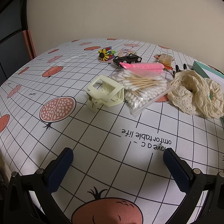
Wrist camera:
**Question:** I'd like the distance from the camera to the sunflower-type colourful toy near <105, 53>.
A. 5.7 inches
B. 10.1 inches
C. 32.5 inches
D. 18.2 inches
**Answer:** B

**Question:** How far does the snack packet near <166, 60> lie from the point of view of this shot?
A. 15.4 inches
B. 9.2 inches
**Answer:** B

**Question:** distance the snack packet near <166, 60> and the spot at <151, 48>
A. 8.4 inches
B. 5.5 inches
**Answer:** A

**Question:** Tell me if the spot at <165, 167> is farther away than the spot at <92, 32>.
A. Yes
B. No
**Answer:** B

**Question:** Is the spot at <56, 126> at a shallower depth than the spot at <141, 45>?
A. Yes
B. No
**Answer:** A

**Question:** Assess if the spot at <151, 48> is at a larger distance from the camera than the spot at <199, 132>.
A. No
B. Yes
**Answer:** B

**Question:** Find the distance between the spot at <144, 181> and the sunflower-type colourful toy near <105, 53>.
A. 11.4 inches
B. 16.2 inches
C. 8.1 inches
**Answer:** A

